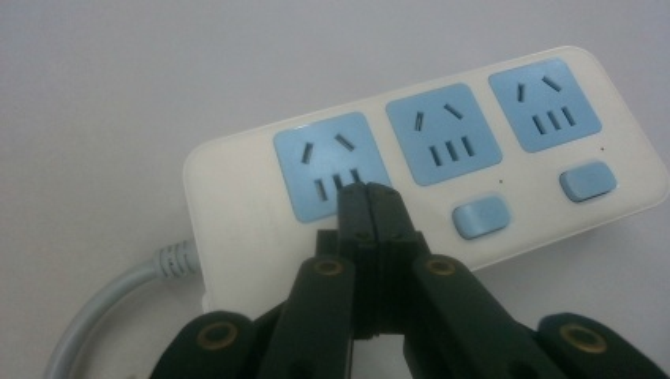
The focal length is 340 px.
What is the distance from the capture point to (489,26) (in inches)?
7.00

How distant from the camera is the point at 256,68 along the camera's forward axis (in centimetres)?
16.5

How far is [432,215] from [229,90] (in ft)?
0.36

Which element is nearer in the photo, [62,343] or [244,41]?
[62,343]

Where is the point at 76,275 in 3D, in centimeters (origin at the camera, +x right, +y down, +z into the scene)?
(-10.1, 3.4, 13.4)

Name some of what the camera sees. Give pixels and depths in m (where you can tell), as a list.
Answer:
- cable [101,308]
- white power strip [443,158]: 0.121 m

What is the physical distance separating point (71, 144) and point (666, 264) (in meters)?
0.26

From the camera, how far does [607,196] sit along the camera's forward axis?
4.69 inches

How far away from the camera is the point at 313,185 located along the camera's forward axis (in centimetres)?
11.7

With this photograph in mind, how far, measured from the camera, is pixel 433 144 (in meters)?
0.12

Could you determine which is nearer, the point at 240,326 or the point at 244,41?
the point at 240,326

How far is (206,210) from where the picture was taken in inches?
4.45

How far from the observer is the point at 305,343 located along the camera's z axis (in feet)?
0.17

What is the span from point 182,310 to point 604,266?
6.81 inches

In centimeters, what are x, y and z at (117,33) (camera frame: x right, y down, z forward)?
(-10.7, -7.7, 16.8)

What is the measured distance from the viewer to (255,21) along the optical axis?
0.17 m

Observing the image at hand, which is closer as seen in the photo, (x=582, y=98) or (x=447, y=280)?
(x=447, y=280)

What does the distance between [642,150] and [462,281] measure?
11.1cm
